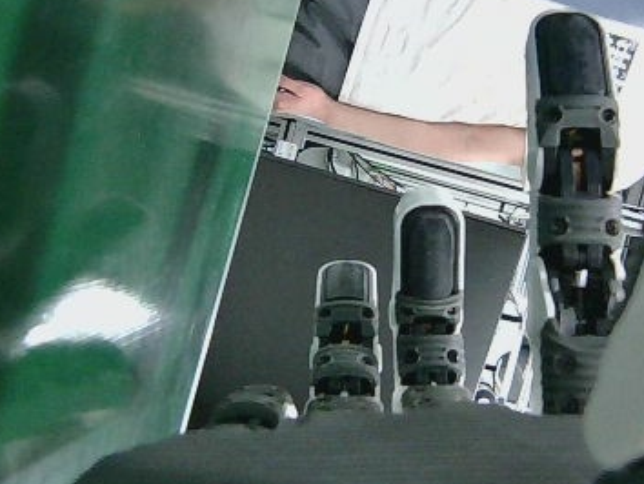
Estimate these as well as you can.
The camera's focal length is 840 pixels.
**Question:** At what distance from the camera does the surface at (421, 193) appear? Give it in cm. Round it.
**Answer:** 24

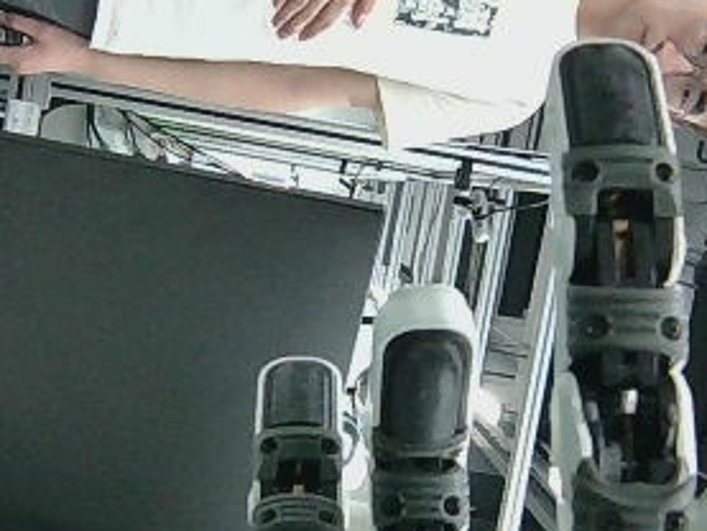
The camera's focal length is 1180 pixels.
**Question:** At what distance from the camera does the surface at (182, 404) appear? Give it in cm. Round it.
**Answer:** 60

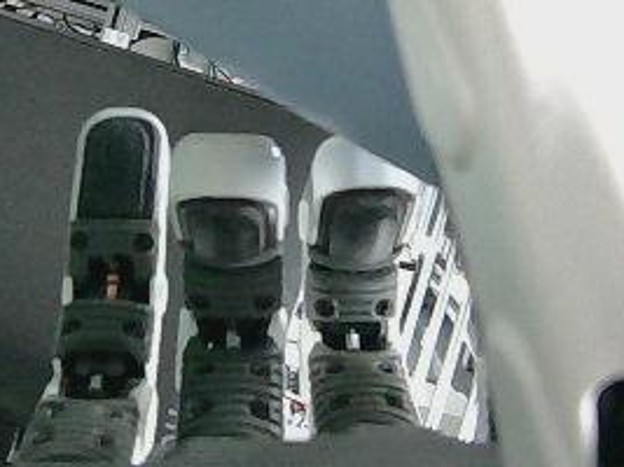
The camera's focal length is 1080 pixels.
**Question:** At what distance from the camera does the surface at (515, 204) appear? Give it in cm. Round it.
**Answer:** 8

